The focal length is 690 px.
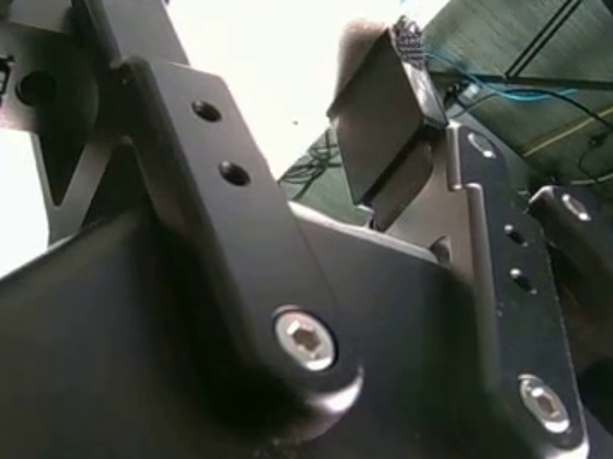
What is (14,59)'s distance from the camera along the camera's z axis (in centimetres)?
11.2

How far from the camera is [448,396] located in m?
0.089

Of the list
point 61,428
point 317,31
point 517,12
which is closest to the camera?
point 61,428

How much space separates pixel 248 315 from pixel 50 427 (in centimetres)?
2.3

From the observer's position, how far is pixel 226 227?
0.080 metres

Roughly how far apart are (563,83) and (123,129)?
4.683 ft

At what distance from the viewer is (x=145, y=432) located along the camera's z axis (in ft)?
0.214

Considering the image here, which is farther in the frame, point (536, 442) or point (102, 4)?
point (102, 4)

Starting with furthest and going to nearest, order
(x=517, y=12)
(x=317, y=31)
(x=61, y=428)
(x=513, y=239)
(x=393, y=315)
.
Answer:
(x=517, y=12)
(x=317, y=31)
(x=513, y=239)
(x=393, y=315)
(x=61, y=428)

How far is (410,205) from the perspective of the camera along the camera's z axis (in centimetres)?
13.6

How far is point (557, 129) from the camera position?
167.0 centimetres

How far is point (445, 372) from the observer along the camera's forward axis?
0.302 ft

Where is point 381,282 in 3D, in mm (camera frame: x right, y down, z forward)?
(11, 8, 99)

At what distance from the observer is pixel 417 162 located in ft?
0.466

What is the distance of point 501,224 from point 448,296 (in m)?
0.018

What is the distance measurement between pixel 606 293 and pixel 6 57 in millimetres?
111

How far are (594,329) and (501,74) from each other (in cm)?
148.3

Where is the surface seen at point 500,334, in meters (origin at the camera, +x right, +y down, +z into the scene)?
(0.026, 0.014, 0.092)

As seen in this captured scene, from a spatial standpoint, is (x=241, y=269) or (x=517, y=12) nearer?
(x=241, y=269)

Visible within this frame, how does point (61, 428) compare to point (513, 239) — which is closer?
point (61, 428)

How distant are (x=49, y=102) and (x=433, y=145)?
0.074 meters

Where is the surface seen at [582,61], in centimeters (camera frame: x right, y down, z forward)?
(58.5, -35.6, 152.4)

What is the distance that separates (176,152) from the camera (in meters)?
0.086
